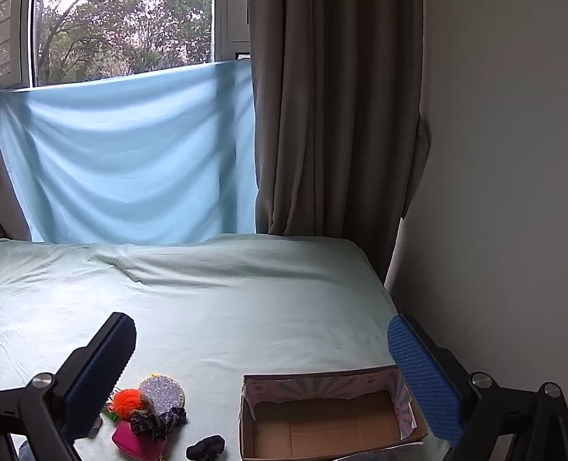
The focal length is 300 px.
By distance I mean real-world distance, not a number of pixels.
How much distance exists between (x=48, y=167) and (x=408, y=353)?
1.31 metres

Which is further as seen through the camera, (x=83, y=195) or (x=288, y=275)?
(x=83, y=195)

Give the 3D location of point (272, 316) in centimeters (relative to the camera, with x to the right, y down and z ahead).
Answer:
(-2.7, 20.5, 69.1)

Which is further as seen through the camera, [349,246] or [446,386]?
[349,246]

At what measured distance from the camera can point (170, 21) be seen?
0.84 meters

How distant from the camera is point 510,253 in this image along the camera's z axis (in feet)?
1.57

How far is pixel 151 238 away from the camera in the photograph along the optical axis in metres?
1.11

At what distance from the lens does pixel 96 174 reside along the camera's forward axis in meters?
0.96

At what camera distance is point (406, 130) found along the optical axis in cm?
79.7

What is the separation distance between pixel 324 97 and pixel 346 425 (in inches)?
32.56

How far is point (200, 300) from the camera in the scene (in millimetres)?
721

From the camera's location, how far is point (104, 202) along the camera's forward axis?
102.1 centimetres

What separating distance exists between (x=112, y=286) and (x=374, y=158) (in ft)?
2.87

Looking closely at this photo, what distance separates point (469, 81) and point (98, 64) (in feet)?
4.04

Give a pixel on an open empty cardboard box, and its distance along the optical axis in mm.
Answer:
(328, 427), 446 mm

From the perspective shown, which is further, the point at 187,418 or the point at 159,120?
the point at 159,120

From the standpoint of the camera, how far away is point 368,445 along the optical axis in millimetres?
408

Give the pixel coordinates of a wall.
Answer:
(527, 143)

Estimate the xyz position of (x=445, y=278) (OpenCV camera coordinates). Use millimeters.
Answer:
(438, 128, 713)
